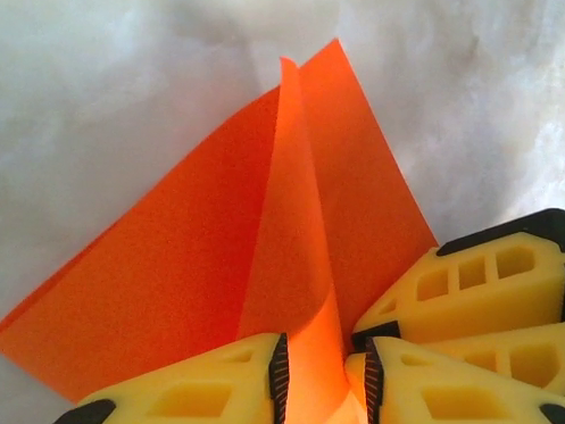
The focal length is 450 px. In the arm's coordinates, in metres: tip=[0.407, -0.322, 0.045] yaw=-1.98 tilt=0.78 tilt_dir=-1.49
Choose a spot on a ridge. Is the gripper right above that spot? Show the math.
Ridge: pixel (298, 201)
Going straight down, the gripper lands at: (285, 333)
Gap right in the picture ≈ 0.009 m
Gap up in the picture ≈ 0.030 m
Picture right, in the arm's axes = (cos(yaw), sin(yaw)) = (cos(-1.98), sin(-1.98)) = (-0.398, -0.917)
Picture up, in the arm's axes = (-sin(yaw), cos(yaw)) = (0.917, -0.398)
Move = gap right · picture right + gap up · picture up = 0.009 · (-0.398, -0.917) + 0.030 · (0.917, -0.398) = (0.024, -0.020) m
New position = tip + move = (0.407, -0.322) + (0.024, -0.020) = (0.431, -0.342) m
Distance to move = √(0.024² + (-0.020)²) = 0.031 m
Lined up (within 0.02 m)? 0.031 ≥ 0.02, so no
